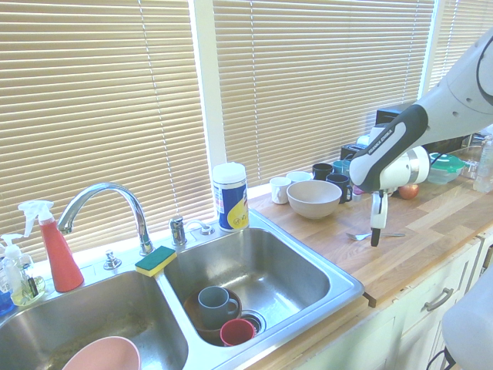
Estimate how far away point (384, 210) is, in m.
0.77
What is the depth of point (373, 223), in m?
0.79
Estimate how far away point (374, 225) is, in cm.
78.9
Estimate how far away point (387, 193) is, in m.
0.82
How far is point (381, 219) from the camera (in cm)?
77.6
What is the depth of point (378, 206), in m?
0.77
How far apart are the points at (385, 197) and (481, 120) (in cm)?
33.9
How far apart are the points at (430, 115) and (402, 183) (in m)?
0.21
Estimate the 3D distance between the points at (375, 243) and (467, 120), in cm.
47.3
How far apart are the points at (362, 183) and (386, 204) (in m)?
0.14
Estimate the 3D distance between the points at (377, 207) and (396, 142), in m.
0.25
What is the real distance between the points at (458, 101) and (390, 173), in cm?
22.0
